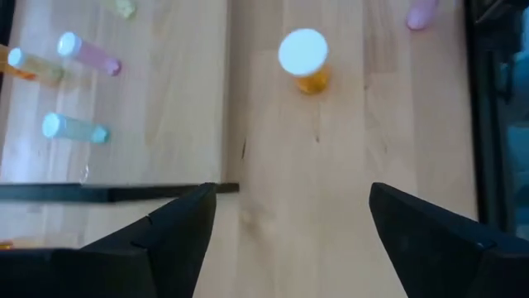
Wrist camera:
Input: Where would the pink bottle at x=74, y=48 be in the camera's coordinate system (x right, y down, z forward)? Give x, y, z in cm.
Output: (-20.6, -11.1, 28.4)
